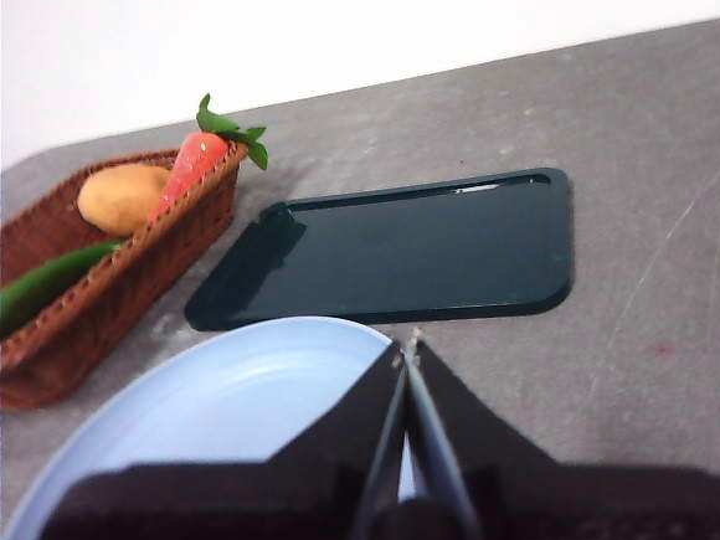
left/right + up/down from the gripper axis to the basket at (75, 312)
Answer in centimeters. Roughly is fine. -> Move 20cm to the left and 8cm down.
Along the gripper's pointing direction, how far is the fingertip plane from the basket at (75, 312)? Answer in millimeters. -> Roughly 180mm ahead of the tips.
